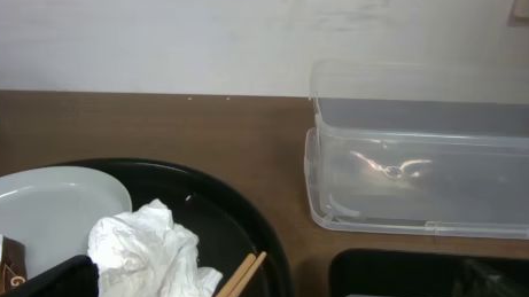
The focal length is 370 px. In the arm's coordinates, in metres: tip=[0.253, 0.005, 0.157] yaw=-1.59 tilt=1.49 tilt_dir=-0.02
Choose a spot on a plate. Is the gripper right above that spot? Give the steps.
Plate: pixel (40, 205)
Spot straight below the gripper: below the image
Error right in the image ≈ -0.227 m
Error up in the image ≈ 0.215 m
Image right, in the arm's axes = (cos(yaw), sin(yaw)) = (cos(-1.59), sin(-1.59)) = (-0.019, -1.000)
Image up, in the arm's axes = (-sin(yaw), cos(yaw)) = (1.000, -0.019)
Move = error right * image right + error up * image up = -0.227 * (-0.019, -1.000) + 0.215 * (1.000, -0.019) = (0.219, 0.223) m
Target = tip + move = (0.253, 0.005) + (0.219, 0.223) = (0.472, 0.228) m
Length of the move = sqrt(0.219^2 + 0.223^2) = 0.313 m
Lined up (within 0.02 m)? 0.313 >= 0.02, so no
